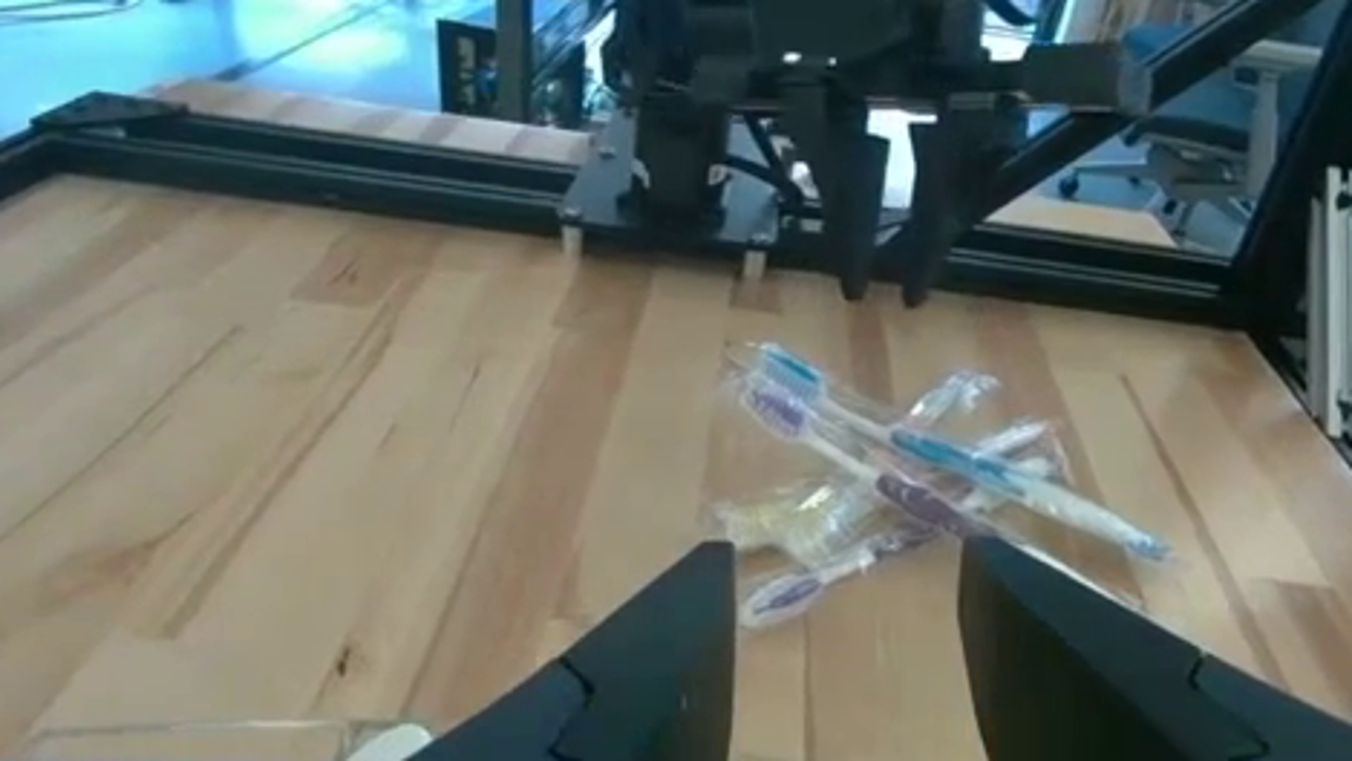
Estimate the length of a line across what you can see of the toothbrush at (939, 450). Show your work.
Physical size ~ 18.0 cm
Edge pixels: (762, 362), (1158, 558)
Size in pixels = sqrt((1158 - 762)**2 + (558 - 362)**2) = 442 px
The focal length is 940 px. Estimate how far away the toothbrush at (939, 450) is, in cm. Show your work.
Depth = focal length * physical size / size in pixels = 940 * 18.0 / 442 = 38.3 cm
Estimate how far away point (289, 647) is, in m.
0.293
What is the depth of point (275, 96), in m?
0.682
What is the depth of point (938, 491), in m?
0.378
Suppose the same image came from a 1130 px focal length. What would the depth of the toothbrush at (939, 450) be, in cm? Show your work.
Depth = focal length * physical size / size in pixels = 1130 * 18.0 / 442 = 46.0 cm
